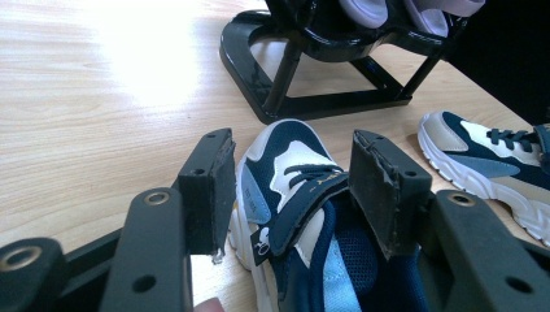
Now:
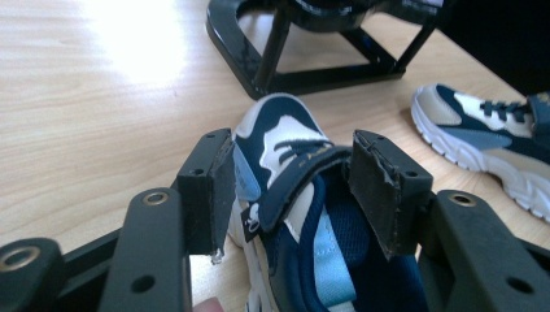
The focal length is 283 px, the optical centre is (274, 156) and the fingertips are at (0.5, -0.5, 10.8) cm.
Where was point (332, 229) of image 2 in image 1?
[341, 255]
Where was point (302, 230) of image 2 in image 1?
[313, 256]
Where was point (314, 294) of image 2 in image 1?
out of view
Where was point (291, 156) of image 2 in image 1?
[301, 181]
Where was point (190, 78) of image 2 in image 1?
[202, 101]
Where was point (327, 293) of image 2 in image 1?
out of view
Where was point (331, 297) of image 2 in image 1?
out of view
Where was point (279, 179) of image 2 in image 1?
[289, 203]
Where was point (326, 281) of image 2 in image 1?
[335, 307]
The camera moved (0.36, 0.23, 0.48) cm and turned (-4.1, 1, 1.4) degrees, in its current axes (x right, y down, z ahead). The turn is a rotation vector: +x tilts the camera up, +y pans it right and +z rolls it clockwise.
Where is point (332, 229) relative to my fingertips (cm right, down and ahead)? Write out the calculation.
Same point in image 1: (341, 255)
Lens distortion: small
Without the rotation = (341, 255) rotated by (4.1, -1, -1.4) degrees = (336, 231)
Shift in x = 336 − 332 = 4 px, too small to triangulate
Depth ≈ 15.3 cm
Right of the camera = (x − centre x) × depth ÷ focal length = (332 − 274) × 15.3 ÷ 283 = 3.1 cm
Down from the camera = (y − centre y) × depth ÷ focal length = (229 − 156) × 15.3 ÷ 283 = 3.9 cm
From the fingertips = (right, down, depth) − fingertips = (3.1, 3.9, 15.3) − (0.5, -0.5, 10.8) = (2.6, 4.4, 4.5) cm
Would closing now pinch that exact spot? no
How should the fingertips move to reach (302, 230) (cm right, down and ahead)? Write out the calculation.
Same point in image 1: (313, 256)
Lens distortion: small
Without the rotation = (313, 256) rotated by (4.1, -1, -1.4) degrees = (309, 233)
Shift in x = 309 − 302 = 7 px, too small to triangulate
Depth ≈ 12.6 cm
Right of the camera = (x − centre x) × depth ÷ focal length = (302 − 274) × 12.6 ÷ 283 = 1.2 cm
Down from the camera = (y − centre y) × depth ÷ focal length = (230 − 156) × 12.6 ÷ 283 = 3.3 cm
From the fingertips = (right, down, depth) − fingertips = (1.2, 3.3, 12.6) − (0.5, -0.5, 10.8) = (0.7, 3.8, 1.8) cm
Would closing now pinch that exact spot? no
